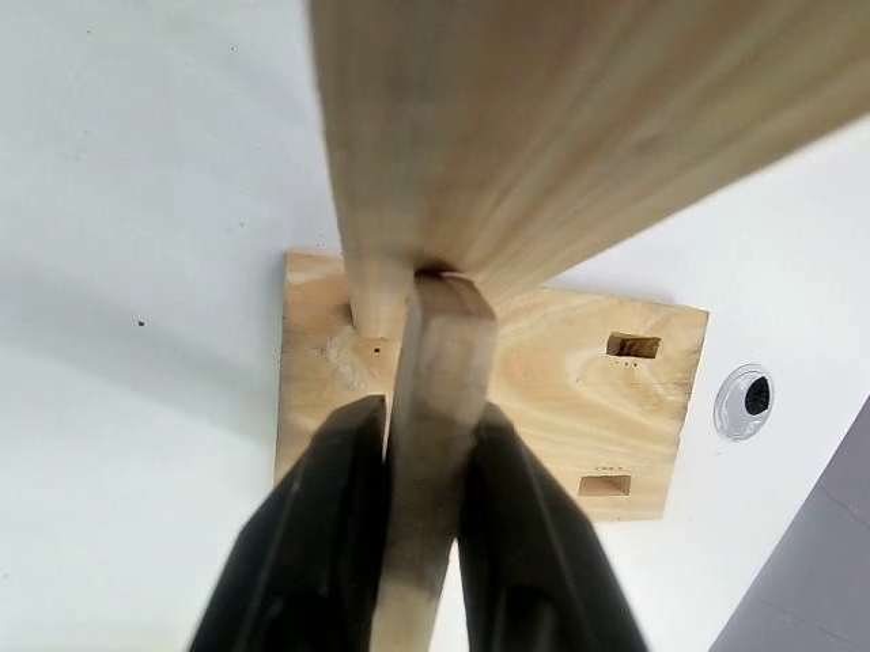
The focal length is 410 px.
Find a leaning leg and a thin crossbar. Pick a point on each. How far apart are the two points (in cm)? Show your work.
Leaning leg: pixel (572, 122), depth ≈ 5.4 cm
Thin crossbar: pixel (432, 406), depth ≈ 6.6 cm
Difference across the image ≈ 4.3 cm
Depth difference = 6.6 − 5.4 = 1.2 cm
Straight-line distance = √(difference across the image² + depth difference²) = √(4.3² + 1.2²) = 4.5 cm
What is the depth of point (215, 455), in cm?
17.9
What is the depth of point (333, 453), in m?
0.071
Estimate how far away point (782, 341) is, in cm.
26.3
